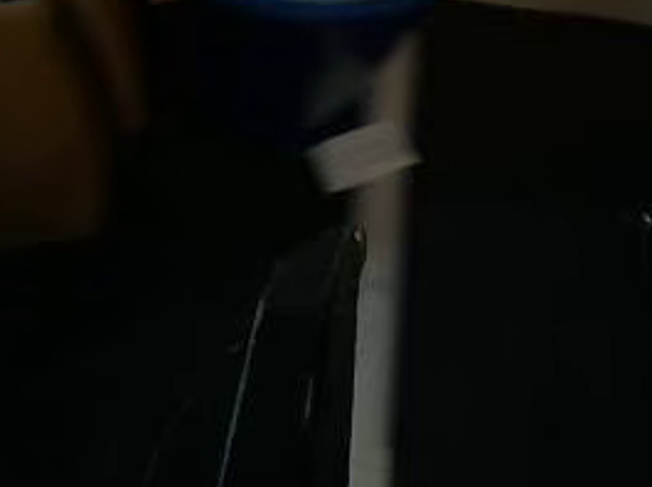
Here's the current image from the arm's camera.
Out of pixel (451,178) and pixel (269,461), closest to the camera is pixel (269,461).
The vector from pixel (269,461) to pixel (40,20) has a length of 61.4 cm.
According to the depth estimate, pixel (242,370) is 8.3 cm from the camera.
